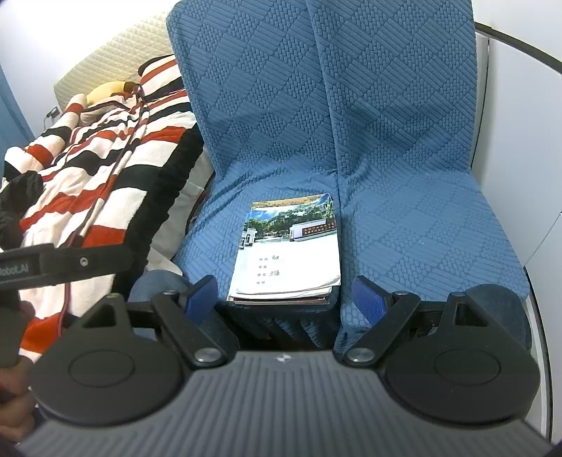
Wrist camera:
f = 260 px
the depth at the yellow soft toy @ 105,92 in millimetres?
about 1209 millimetres

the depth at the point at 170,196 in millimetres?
about 566 millimetres

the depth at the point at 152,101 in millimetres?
about 1045 millimetres

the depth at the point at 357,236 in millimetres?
about 485 millimetres

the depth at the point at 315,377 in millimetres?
about 50 millimetres

